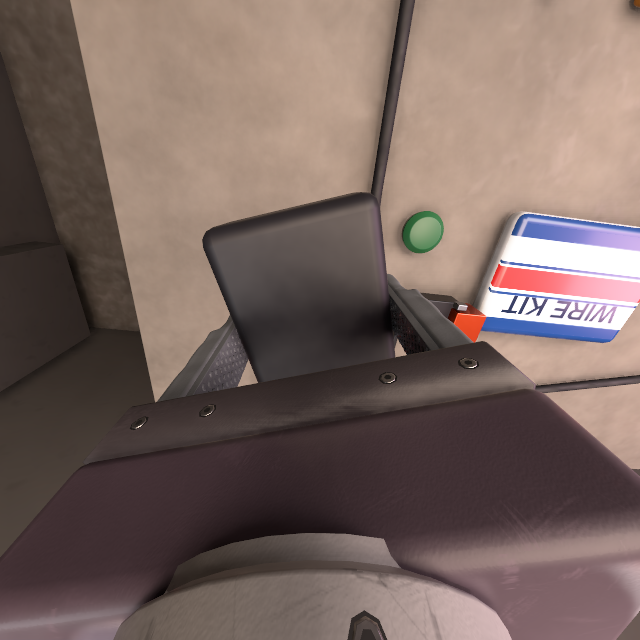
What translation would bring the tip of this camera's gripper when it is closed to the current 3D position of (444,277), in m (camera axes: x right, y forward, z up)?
(0.209, 0.240, 0.059)

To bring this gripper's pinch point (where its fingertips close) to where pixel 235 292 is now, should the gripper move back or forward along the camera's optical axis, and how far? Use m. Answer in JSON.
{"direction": "back", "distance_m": 0.052}

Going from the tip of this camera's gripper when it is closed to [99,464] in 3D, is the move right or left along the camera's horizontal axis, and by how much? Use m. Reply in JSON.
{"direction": "left", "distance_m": 0.050}

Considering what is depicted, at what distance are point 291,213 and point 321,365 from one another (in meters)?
0.086

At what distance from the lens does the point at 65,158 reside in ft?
3.107

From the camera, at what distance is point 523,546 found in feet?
0.111

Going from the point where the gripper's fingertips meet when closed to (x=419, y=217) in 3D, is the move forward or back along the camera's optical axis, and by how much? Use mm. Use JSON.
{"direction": "forward", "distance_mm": 178}

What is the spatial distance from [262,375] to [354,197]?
111 mm

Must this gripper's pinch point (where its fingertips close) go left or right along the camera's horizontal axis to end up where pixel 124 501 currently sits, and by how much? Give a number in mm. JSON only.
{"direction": "left", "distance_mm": 36}

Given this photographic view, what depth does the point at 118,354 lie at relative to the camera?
1.089 meters

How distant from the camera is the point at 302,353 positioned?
151mm

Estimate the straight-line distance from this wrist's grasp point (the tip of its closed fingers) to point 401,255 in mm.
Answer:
275

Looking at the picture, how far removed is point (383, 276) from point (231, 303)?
81 millimetres

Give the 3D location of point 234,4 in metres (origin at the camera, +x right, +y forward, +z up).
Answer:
(-0.094, 0.284, 0.348)

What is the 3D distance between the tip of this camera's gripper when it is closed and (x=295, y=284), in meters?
0.054

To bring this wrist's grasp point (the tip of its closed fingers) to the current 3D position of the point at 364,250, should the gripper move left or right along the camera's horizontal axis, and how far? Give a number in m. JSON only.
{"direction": "right", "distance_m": 0.025}

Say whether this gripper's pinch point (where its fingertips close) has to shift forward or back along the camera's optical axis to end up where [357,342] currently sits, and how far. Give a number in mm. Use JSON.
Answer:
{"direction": "back", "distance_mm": 37}

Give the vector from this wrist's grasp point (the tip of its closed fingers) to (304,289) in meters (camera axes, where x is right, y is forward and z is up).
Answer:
(-0.004, -0.052, 0.005)

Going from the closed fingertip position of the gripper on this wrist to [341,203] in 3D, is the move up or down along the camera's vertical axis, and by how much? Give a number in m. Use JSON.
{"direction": "up", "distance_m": 0.043}

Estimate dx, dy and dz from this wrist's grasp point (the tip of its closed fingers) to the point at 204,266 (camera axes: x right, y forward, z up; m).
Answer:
(-0.180, 0.224, 0.074)
